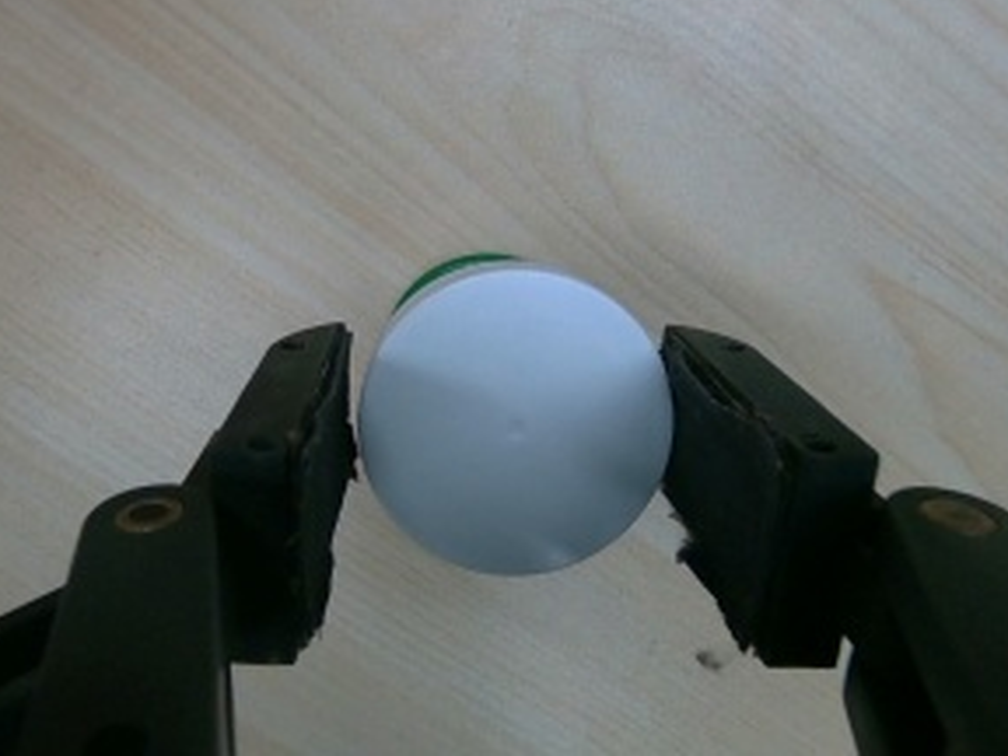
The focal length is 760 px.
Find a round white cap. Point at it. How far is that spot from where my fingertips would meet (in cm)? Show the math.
Where the fingertips would meet: at (496, 379), depth: about 11.2 cm
Round white cap: at (516, 414), depth: about 8.8 cm
Ahead = object depth - fingertip depth = 8.8 - 11.2 = -2.4 cm
Right of the fingertips: about 0.0 cm
Down from the fingertips: about 0.3 cm
Distance = sqrt(ahead^2 + right^2 + down^2) = sqrt((-2.4)^2 + 0.0^2 + 0.3^2) = 2.4 cm
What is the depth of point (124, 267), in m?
0.147
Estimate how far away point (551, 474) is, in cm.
8.9
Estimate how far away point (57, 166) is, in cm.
14.4
